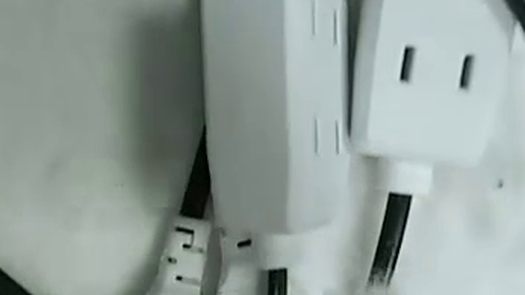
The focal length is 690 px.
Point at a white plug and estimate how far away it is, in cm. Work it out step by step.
Pixel: (438, 27)
Opposite edges: (359, 39), (508, 60)
Apparent span = √((508 − 359)² + (60 − 39)²) = 150 px
Real span ≈ 3.0 cm
Depth = focal length × real span ÷ apparent span = 690 × 3.0 ÷ 150 = 13.8 cm
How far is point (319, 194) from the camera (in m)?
0.136
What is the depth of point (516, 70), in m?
0.155
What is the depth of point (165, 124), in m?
0.159
